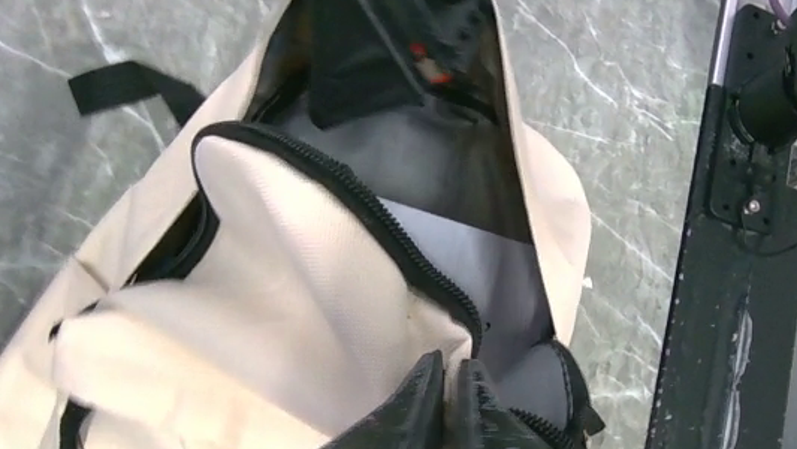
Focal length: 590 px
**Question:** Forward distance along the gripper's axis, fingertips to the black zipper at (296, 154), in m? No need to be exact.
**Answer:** 0.05 meters.

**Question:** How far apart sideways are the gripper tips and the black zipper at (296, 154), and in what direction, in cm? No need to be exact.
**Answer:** About 4 centimeters to the left, I think.

